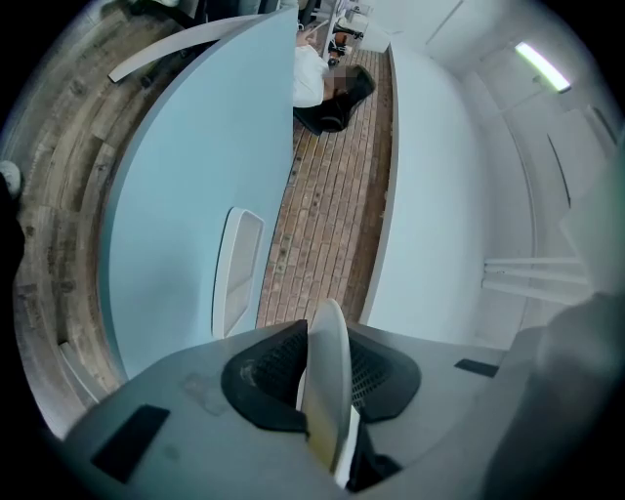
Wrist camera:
How far does the spot at (419,196) lie from the point of view of this shot? Use centimetres. Leave out the unit. -> 87.4
What's the camera depth reading for the spot at (191,307)? Use centimetres. Leave out the unit. -> 20.5
is the spot at (226,165) further away than 50 cm from cam -> no
